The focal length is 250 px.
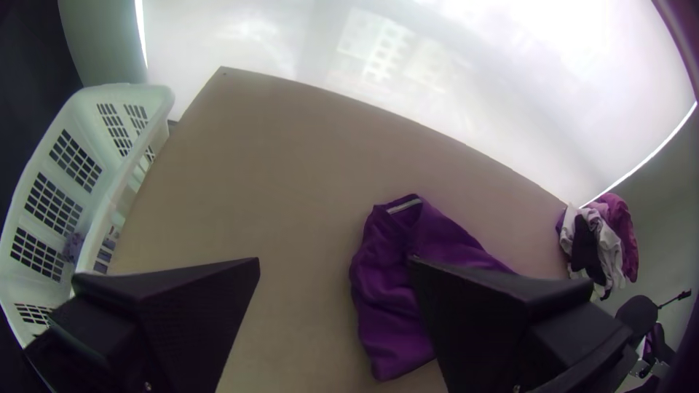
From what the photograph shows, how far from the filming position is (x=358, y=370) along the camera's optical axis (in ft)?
0.880

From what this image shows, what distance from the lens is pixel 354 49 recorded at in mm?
547

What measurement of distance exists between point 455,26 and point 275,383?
782mm

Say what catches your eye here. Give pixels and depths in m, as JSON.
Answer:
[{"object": "rigid plastic basket", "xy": [162, 94], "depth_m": 0.340}]

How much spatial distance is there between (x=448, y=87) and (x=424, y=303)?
675 millimetres

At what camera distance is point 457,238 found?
385 millimetres

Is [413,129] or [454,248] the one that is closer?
[454,248]

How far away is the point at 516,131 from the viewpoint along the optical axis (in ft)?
2.116

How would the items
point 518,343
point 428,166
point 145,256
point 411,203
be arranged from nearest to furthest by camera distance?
point 518,343 → point 145,256 → point 411,203 → point 428,166

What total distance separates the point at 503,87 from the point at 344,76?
0.468 m

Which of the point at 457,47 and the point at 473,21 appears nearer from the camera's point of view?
the point at 473,21

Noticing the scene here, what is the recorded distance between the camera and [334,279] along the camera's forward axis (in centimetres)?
31.6

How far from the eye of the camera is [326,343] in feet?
0.907

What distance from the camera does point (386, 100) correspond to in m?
0.658

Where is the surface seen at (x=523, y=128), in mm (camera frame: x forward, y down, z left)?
(627, -242, -637)

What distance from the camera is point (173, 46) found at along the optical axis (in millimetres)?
531

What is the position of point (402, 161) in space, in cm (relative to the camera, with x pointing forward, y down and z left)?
(44.0, -7.3, -12.8)

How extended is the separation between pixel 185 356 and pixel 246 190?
303 millimetres
